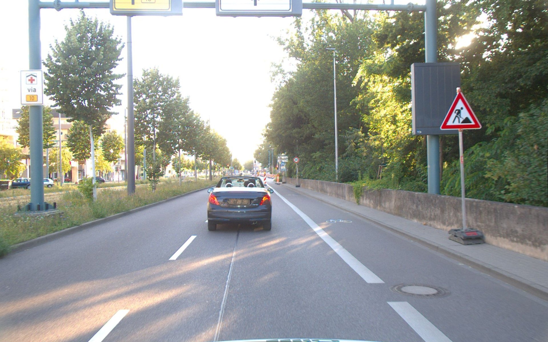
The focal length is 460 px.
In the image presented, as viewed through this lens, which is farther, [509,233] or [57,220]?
[57,220]

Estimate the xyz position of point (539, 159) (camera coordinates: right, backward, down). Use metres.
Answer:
(5.01, -8.83, -0.16)

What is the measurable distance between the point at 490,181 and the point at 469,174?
1058 mm

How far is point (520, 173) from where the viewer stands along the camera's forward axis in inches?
348

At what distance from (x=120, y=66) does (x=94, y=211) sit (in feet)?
19.5

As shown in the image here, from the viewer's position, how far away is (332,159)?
32.5 metres

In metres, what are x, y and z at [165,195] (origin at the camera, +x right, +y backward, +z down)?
(-5.93, -24.16, 1.34)

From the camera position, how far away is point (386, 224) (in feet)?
42.1

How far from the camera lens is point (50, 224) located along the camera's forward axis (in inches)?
421

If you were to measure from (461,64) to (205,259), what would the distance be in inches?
436

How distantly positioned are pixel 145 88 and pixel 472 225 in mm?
21500

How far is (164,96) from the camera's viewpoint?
27312 millimetres

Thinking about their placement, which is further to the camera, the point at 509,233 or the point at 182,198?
the point at 182,198

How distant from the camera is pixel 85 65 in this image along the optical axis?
1788 cm

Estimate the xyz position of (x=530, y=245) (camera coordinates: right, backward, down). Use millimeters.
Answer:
(4193, -7667, 1227)

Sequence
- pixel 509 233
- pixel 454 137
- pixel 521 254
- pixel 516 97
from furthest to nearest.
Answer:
pixel 454 137, pixel 516 97, pixel 509 233, pixel 521 254

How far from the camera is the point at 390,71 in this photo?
16597mm

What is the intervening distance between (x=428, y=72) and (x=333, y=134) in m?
19.2

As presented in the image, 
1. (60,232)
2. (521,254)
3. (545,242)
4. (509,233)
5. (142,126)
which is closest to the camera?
(545,242)

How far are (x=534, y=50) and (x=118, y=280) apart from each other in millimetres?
12562

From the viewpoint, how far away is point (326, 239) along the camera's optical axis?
1050cm

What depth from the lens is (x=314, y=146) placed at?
41.8m

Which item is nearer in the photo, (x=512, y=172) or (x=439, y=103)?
(x=512, y=172)
